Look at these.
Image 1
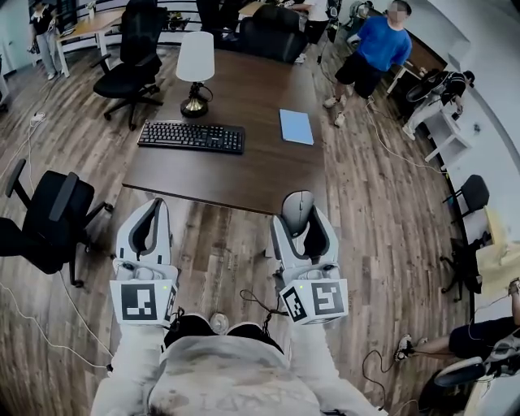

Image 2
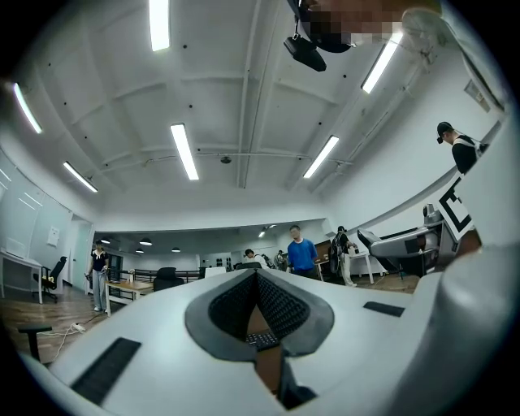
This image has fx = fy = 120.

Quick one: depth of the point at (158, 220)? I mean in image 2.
about 2.92 m
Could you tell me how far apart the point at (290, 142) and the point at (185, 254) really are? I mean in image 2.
about 5.89 m
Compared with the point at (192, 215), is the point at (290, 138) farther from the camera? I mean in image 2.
no
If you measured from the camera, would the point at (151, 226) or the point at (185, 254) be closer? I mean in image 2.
the point at (151, 226)
